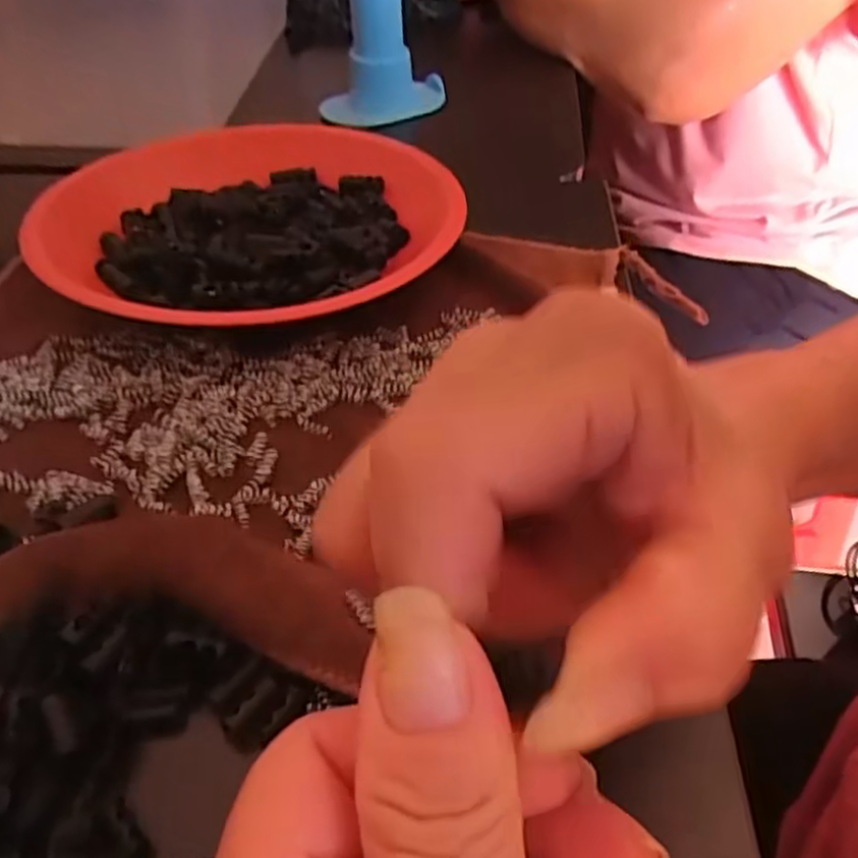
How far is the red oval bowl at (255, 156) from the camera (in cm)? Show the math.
Endpoints: (20, 225), (466, 225)
True size ≈ 21.1 cm
Size in the image = 466 − 20 = 446 px
Focal length ≈ 760 px
Distance = focal length × true size / size in the image = 760 × 21.1 / 446 = 36.0 cm
